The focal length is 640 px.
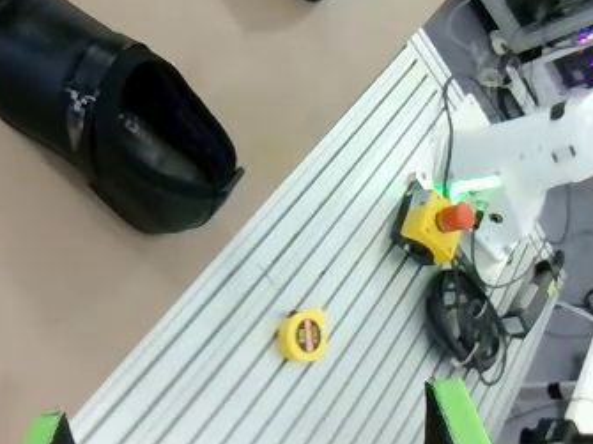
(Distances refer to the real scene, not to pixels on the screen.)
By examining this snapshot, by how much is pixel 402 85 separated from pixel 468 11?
1861 millimetres

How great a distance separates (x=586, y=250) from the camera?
115.19 inches

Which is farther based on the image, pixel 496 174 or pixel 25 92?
pixel 496 174

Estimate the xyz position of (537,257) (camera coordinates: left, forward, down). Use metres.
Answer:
(-0.439, 1.119, 0.063)

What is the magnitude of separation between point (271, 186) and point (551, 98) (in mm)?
2592

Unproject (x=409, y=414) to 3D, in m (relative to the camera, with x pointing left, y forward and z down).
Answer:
(-0.159, 0.857, 0.265)

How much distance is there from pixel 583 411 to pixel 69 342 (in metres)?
0.859

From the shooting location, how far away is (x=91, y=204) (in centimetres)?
46.4

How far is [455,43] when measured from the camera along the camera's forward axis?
2.476 meters

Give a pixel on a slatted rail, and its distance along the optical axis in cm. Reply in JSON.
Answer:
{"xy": [266, 397], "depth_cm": 70.7}

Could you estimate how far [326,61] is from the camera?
2.158ft

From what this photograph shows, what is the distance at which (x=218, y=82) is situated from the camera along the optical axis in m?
0.562

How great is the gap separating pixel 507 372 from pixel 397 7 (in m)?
0.597

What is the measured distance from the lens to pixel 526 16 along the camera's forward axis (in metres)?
2.559

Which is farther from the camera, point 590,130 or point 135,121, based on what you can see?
point 590,130

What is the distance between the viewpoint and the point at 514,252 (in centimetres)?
106.2

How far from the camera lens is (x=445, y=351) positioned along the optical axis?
3.021 feet

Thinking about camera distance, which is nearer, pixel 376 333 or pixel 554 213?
pixel 376 333
